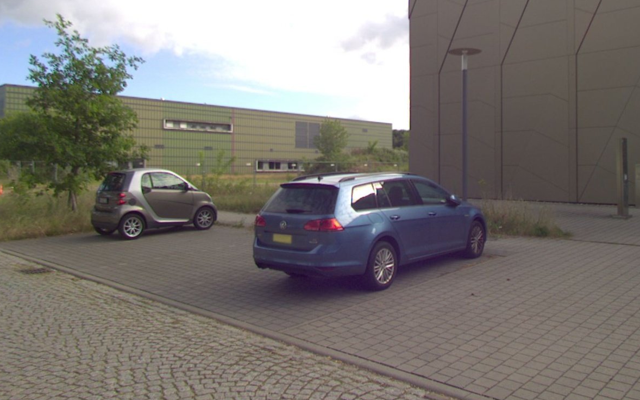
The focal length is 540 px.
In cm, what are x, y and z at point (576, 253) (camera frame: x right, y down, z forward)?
(432, 88, 892)

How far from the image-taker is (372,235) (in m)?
6.79

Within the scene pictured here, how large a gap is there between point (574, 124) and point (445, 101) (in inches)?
205

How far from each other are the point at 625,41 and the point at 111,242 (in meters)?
15.8

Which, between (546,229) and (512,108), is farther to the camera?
(512,108)

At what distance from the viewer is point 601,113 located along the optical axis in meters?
16.8

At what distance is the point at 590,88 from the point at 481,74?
4.08 meters

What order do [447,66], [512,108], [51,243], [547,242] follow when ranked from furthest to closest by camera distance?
[447,66] > [512,108] > [51,243] > [547,242]

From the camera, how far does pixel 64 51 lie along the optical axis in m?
14.8

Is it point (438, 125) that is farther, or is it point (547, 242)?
point (438, 125)

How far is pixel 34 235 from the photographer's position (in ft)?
44.2

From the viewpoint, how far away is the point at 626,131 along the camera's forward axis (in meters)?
16.3

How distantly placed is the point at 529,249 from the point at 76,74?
509 inches

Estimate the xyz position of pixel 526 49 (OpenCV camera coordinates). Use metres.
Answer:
(7.38, -5.18, 18.50)

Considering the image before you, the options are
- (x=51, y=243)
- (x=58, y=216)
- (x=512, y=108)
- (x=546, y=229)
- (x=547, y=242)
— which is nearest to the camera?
(x=547, y=242)

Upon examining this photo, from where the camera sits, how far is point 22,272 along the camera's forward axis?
937 centimetres

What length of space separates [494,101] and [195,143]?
203ft

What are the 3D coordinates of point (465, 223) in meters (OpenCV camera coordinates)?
(2.32, 0.36, 8.50)

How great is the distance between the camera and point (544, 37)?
18.0 metres

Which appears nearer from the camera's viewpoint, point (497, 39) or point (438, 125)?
point (497, 39)

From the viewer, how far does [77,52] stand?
1488 centimetres

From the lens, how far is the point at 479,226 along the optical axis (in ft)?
29.4

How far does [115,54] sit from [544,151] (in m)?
14.0
